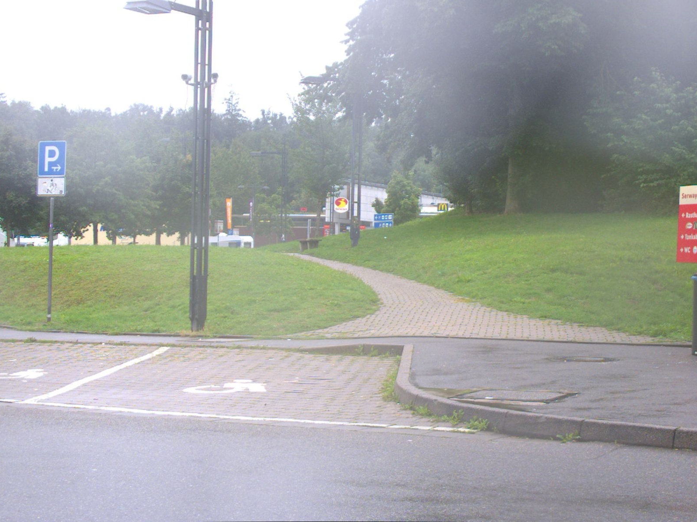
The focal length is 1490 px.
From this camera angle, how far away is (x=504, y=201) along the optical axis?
50.4 m

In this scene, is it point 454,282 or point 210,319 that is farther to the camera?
point 454,282

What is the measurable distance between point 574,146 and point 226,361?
92.4ft

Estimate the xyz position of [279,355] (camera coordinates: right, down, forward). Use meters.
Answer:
(-0.89, 1.22, 19.32)

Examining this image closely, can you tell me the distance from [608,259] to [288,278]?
6759 millimetres

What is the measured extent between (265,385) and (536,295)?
11.4 m

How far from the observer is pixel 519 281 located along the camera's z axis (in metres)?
28.7

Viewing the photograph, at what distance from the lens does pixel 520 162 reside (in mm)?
50306

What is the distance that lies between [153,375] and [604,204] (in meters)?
34.0

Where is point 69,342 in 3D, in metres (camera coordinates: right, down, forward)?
(-4.11, 1.20, 21.90)

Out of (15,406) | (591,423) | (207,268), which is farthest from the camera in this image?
(207,268)

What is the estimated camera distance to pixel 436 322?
75.7ft

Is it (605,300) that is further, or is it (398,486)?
(605,300)

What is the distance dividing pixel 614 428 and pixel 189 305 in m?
15.9

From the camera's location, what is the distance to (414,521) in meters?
8.17

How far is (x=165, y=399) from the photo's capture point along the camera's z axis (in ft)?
48.8

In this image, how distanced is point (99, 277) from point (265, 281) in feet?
12.5

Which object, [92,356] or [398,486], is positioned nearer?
[398,486]

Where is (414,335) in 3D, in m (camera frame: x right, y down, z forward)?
(0.92, 1.04, 21.07)

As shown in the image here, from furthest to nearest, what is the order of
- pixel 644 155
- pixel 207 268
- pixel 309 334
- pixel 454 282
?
pixel 644 155 > pixel 454 282 > pixel 207 268 > pixel 309 334

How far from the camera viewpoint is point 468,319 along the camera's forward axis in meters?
23.4

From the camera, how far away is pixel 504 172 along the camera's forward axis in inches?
2019

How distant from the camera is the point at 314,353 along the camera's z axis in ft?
64.2
